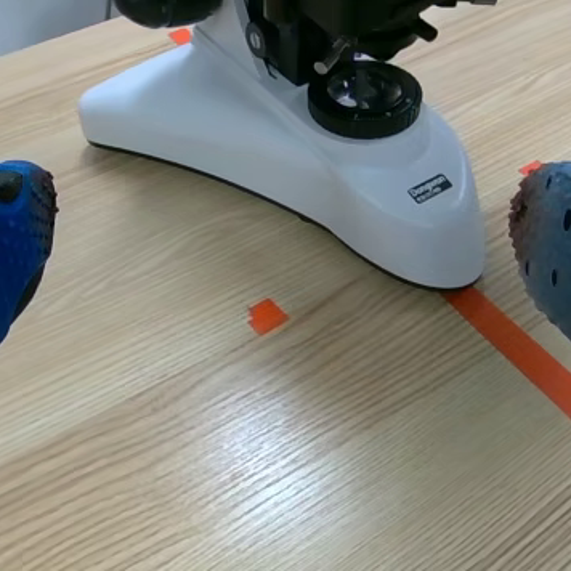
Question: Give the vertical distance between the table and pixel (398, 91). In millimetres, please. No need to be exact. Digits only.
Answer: 88

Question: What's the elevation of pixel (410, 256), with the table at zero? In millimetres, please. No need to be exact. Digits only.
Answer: 32

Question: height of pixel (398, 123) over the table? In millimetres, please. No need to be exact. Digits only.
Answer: 80

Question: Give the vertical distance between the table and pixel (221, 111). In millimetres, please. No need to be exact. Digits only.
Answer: 61

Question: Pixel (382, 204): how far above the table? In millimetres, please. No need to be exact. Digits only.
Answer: 56

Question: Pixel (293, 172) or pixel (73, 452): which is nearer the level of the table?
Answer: pixel (73, 452)

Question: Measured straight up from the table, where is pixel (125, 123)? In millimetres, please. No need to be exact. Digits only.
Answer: 41

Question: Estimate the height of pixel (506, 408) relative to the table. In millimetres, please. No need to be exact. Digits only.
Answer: 0

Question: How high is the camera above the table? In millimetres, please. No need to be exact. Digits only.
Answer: 295

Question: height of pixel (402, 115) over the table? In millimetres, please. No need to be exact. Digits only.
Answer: 83

